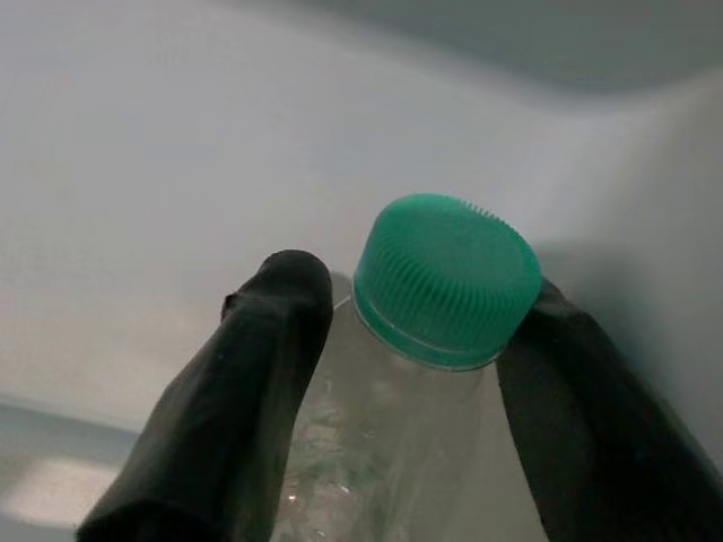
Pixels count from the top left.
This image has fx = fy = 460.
**Question:** Estimate the camera's range to the green cap located at (445, 277). (in inches) Round it.
**Answer:** About 3in.

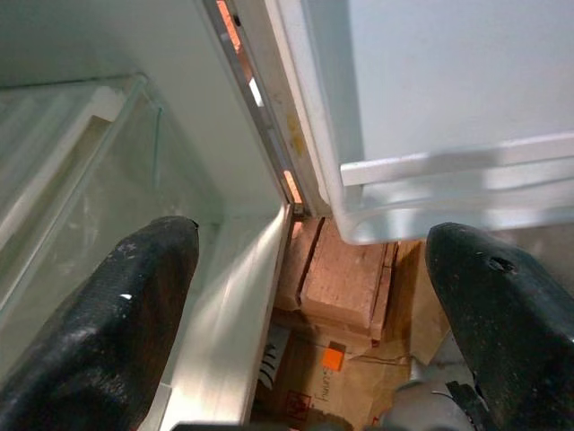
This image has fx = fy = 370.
**Question:** Estimate the camera's range to the cardboard box located at (324, 377). (in inches) Round it.
**Answer:** About 25in.

